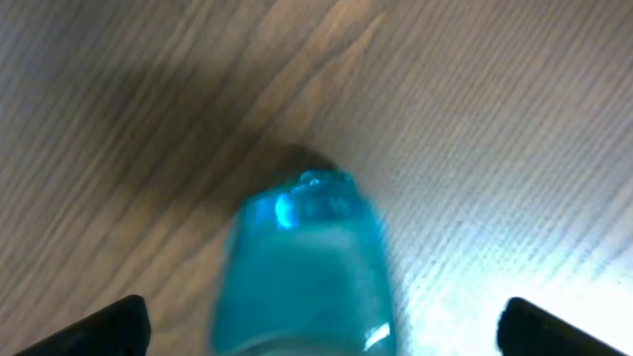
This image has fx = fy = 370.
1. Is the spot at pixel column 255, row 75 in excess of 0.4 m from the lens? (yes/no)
no
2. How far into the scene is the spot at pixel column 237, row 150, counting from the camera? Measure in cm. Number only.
19.5
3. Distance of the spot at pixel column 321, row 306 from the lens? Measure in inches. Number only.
7.7
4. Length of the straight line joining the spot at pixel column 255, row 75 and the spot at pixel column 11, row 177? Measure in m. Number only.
0.145
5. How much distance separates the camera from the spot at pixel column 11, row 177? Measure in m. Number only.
0.201
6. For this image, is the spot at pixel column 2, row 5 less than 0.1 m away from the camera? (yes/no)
no
